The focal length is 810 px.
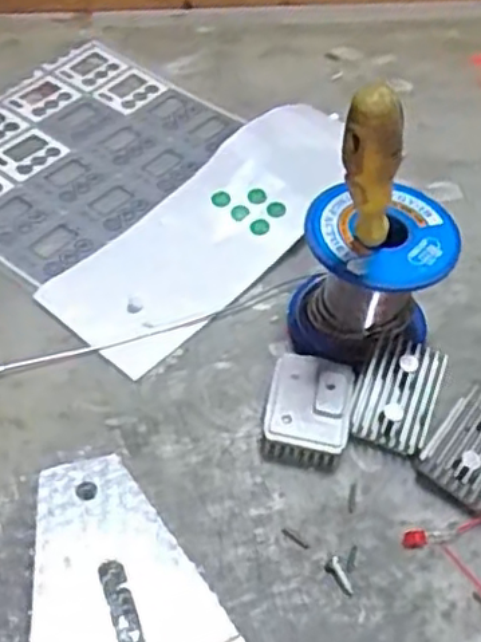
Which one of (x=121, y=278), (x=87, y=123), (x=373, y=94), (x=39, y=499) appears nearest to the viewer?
(x=373, y=94)

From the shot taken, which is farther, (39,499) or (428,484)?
(428,484)

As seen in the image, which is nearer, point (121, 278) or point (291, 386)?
point (291, 386)

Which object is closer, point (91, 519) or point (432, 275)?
point (91, 519)

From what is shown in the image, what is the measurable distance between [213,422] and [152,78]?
248mm

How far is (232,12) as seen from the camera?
547mm

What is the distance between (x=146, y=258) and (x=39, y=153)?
0.325 feet

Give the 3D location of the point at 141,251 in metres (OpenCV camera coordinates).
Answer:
(-0.049, -0.034, 0.398)

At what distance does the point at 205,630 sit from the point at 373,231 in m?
0.159

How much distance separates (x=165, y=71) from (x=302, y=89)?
0.289 ft

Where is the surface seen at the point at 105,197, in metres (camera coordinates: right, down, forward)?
(-0.071, -0.065, 0.423)

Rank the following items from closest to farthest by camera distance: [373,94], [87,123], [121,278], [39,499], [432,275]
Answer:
[373,94], [39,499], [432,275], [121,278], [87,123]

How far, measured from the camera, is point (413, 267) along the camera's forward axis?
0.326 metres

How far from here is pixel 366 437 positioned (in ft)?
1.099

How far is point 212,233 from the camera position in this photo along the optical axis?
1.322 feet

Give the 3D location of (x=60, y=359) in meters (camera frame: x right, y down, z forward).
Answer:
(-0.079, 0.017, 0.354)

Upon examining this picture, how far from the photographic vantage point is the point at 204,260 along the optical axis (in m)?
0.394

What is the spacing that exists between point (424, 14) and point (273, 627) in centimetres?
45.2

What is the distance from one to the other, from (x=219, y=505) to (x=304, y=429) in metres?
0.045

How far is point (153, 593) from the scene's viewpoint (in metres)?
0.266

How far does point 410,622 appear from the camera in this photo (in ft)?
0.957

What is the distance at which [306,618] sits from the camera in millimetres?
290

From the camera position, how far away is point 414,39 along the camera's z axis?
551 millimetres
